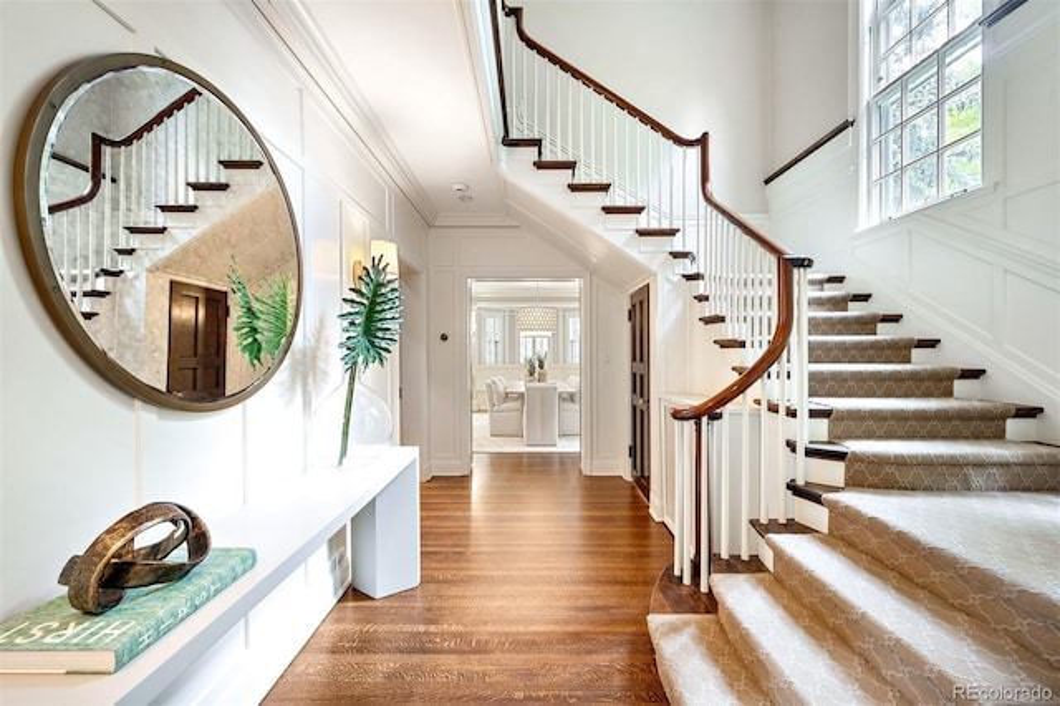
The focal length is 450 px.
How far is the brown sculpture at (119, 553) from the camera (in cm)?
91.2
